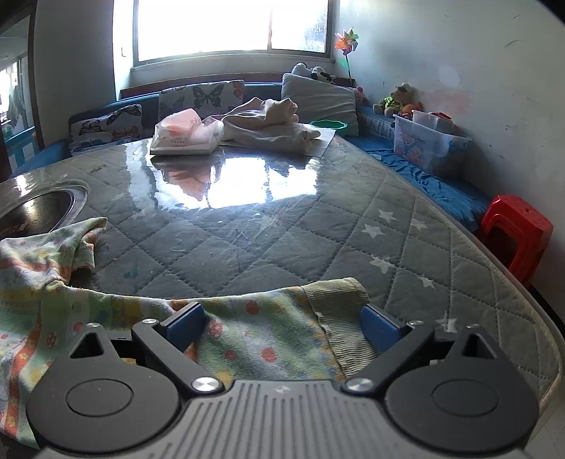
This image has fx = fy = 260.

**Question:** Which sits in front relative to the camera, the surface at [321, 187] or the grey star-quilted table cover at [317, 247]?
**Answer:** the grey star-quilted table cover at [317, 247]

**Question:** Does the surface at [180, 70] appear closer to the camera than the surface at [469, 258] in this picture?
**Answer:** no

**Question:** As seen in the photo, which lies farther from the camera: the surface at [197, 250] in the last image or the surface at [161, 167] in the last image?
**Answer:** the surface at [161, 167] in the last image

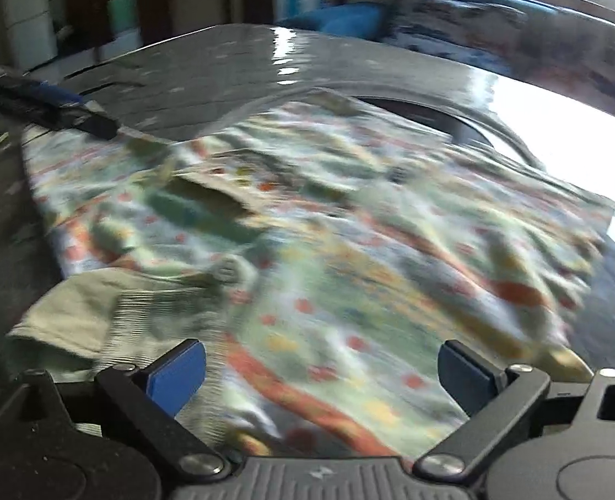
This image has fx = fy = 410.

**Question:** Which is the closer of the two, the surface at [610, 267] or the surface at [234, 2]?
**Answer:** the surface at [610, 267]

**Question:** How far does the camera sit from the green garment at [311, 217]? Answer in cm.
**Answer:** about 26.7 cm

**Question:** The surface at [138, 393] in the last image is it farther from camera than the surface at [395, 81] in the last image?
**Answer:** no

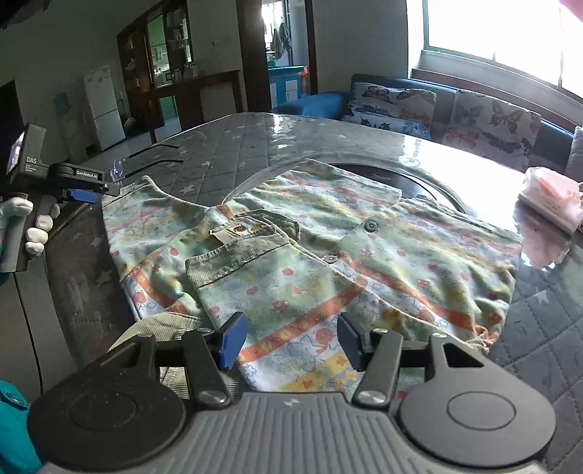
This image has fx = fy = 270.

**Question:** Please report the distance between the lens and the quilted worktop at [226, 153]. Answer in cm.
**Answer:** about 49.5 cm

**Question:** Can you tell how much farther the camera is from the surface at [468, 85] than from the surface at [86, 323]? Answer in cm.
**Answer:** about 125.2 cm

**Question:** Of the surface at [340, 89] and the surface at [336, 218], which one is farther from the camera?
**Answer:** the surface at [340, 89]

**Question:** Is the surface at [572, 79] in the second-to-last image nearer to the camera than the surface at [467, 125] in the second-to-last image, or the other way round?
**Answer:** the surface at [467, 125] in the second-to-last image

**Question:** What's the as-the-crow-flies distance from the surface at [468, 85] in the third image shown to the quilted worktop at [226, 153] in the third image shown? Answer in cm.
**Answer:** about 207.8 cm

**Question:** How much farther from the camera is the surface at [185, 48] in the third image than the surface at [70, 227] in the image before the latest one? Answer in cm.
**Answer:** 229.9 cm

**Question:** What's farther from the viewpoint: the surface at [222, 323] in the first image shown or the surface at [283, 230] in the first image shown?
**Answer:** the surface at [283, 230] in the first image shown

